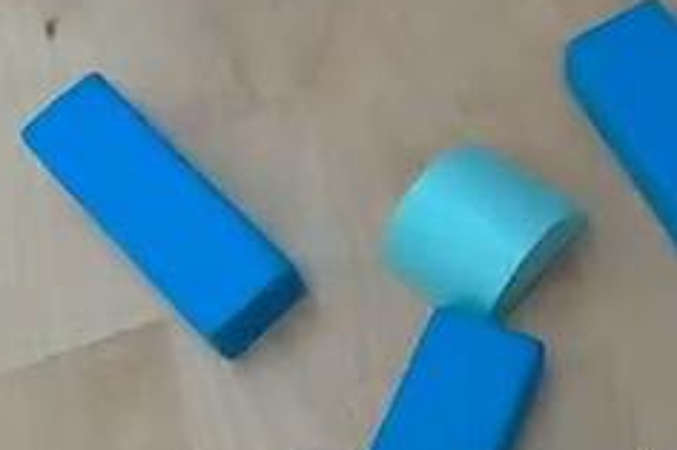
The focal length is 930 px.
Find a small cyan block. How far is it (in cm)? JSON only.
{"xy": [486, 230], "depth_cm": 19.1}
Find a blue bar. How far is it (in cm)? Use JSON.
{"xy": [159, 213], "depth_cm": 20.6}
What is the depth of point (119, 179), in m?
0.210
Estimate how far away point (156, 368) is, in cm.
21.0
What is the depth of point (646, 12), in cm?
20.7
